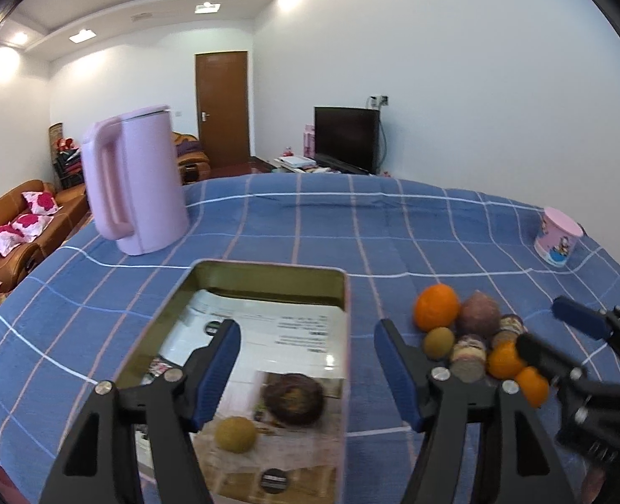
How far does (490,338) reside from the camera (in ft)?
0.596

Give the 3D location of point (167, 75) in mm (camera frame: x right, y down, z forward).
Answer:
(-2161, -2730, 2768)

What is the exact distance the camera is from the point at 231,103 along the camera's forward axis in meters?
3.556

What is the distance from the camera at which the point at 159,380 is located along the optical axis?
64mm

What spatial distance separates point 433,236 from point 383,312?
0.206 metres

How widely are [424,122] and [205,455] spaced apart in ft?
5.315

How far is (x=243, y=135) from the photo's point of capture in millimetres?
3933

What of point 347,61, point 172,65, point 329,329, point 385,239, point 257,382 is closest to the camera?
point 257,382

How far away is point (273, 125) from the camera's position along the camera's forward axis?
3183 mm

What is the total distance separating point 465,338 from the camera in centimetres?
17.6

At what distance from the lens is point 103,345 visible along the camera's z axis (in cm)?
17.7

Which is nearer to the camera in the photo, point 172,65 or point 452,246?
point 452,246

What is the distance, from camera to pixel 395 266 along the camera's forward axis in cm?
30.8

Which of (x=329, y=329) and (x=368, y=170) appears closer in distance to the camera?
(x=329, y=329)

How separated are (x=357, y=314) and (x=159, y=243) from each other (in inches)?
11.77

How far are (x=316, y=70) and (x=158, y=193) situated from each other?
2.367 m

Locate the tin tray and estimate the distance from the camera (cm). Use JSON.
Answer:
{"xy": [347, 307], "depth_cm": 18.5}

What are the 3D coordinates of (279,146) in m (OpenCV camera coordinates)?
(-0.397, -1.399, 3.171)
